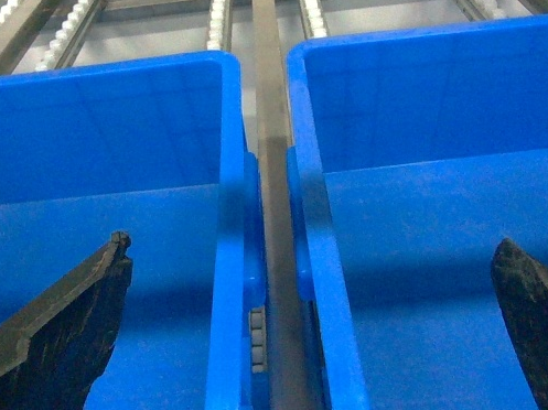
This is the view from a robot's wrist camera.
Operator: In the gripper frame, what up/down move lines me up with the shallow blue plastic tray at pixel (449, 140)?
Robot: down by 14.3 cm
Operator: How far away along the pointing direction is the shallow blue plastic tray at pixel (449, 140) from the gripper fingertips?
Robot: 32.8 cm
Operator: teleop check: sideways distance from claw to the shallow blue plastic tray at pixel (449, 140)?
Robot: right by 16.8 cm
